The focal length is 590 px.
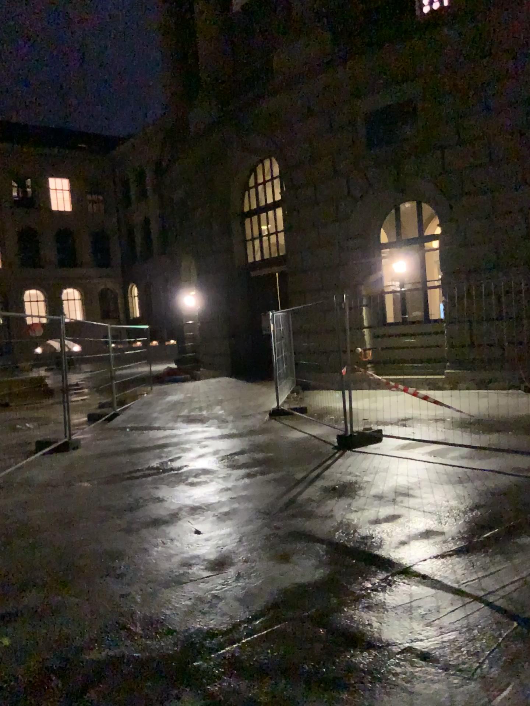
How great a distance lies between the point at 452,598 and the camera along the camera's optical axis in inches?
127

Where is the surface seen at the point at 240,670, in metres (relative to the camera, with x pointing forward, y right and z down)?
(2.67, -0.11, 1.47)

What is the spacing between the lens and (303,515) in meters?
4.78

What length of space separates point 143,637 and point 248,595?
659mm

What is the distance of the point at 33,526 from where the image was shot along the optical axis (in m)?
4.89

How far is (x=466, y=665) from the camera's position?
260 centimetres

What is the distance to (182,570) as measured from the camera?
3.79 m

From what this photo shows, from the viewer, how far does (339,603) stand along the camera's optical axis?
3225mm

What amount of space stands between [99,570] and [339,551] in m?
1.60

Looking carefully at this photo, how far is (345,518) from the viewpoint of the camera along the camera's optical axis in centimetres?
466

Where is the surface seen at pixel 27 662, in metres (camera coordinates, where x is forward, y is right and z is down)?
(2.81, -1.12, 1.51)

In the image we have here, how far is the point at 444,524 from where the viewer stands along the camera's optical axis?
14.4 ft

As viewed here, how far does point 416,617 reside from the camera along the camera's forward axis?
9.92 ft

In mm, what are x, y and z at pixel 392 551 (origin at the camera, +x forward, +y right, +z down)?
(3934, 856, 1379)
